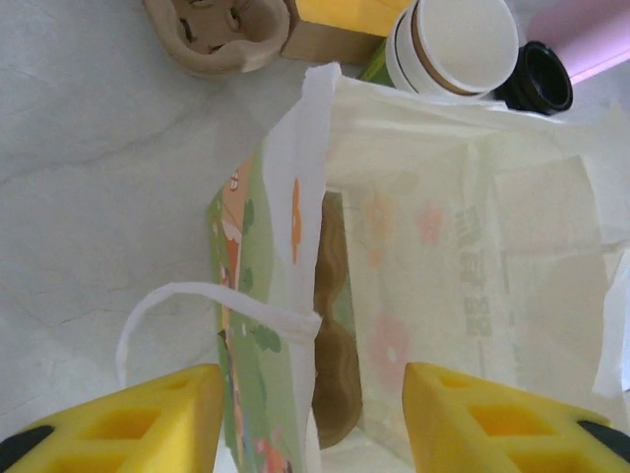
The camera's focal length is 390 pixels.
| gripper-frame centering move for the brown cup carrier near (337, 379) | 23 mm right and 180 mm down |
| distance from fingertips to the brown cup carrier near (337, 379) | 251 mm |
